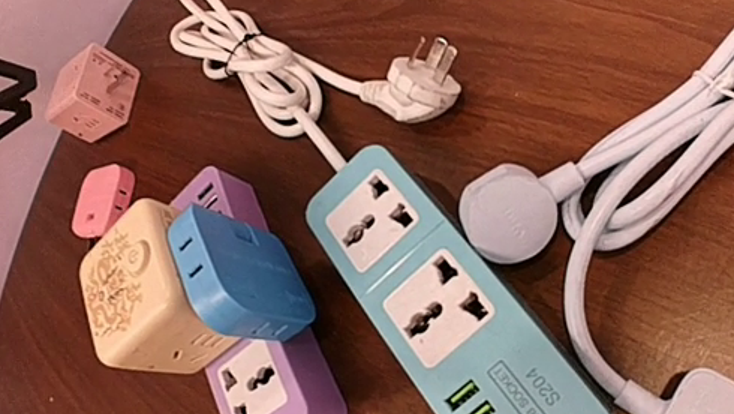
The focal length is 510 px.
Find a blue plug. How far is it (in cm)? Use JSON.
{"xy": [244, 288], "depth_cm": 18.2}
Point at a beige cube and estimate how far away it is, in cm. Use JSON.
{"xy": [144, 323], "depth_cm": 17.2}
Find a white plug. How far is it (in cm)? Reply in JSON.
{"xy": [418, 90], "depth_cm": 21.8}
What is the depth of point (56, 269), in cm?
38.5
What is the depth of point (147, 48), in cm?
40.9
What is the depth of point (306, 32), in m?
0.31
